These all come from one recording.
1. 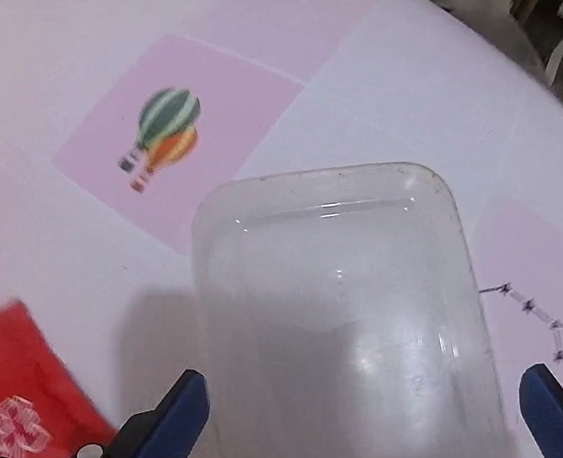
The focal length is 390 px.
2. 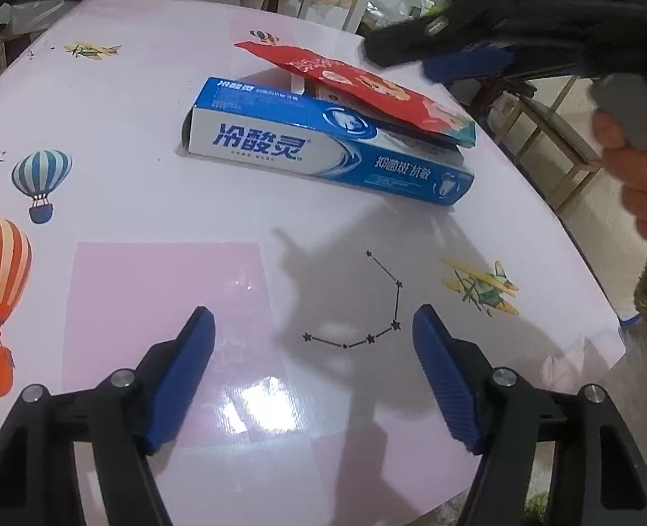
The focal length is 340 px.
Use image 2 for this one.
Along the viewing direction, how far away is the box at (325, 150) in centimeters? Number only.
20.2
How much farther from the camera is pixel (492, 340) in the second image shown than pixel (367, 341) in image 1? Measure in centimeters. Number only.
3.9
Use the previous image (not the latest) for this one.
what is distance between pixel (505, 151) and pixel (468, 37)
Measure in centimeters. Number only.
8.8
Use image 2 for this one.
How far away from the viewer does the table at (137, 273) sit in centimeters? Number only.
13.8
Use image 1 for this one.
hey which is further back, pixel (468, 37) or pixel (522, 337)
pixel (468, 37)
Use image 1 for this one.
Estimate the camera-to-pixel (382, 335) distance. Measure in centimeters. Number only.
14.5
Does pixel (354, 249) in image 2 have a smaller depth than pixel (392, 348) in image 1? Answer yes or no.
No
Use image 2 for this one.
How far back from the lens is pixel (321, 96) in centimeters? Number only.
22.2
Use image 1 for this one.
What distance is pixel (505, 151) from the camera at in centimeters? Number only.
17.2
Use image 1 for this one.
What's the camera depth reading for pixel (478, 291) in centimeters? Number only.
14.9
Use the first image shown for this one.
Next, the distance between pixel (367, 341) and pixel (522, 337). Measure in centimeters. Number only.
7.2
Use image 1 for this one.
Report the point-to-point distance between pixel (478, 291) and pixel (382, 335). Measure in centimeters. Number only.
4.8
